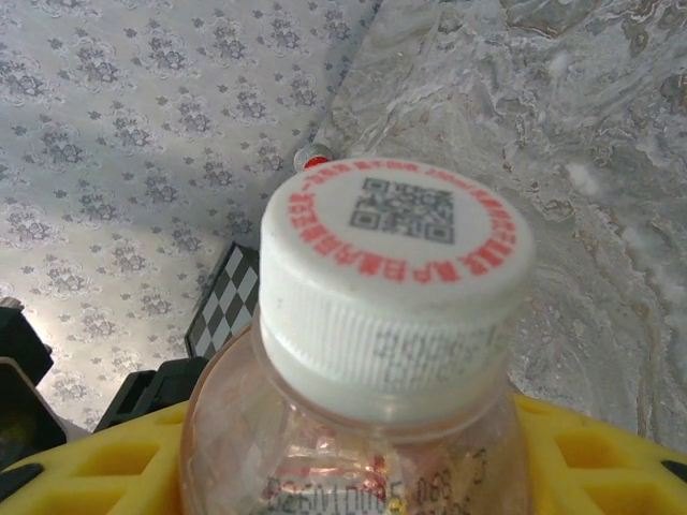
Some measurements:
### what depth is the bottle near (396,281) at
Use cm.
about 5.2 cm

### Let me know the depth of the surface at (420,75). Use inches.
about 18.7 in

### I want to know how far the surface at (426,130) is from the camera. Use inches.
about 17.0 in

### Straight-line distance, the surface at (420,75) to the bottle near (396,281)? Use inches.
about 18.9 in

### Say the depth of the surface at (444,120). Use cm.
about 41.5 cm

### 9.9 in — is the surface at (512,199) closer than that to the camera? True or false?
false

